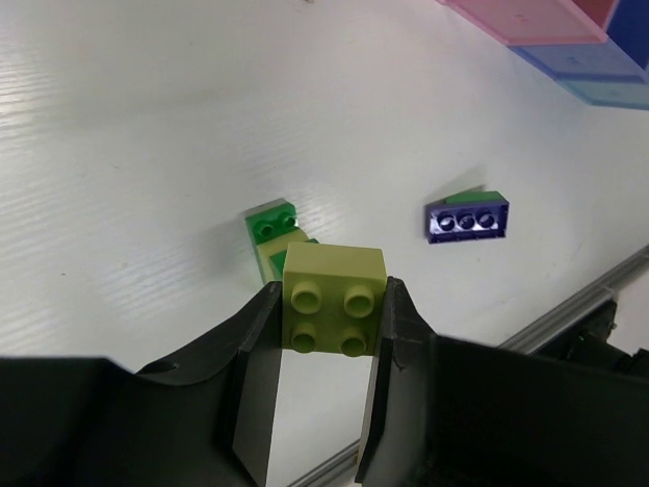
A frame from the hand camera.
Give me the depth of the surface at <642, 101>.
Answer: Roughly 34.5 cm
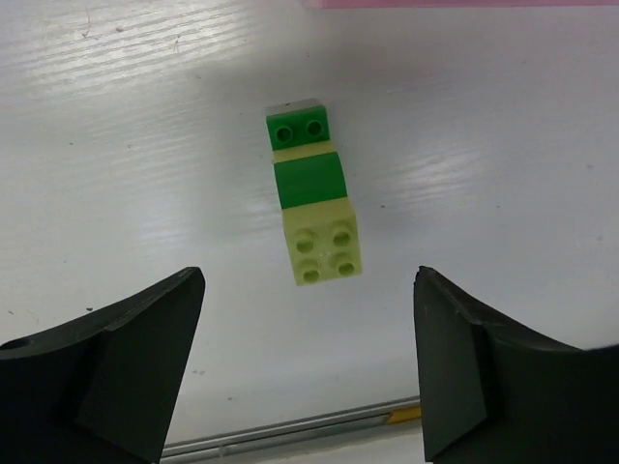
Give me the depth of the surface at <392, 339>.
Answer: Roughly 29.6 cm
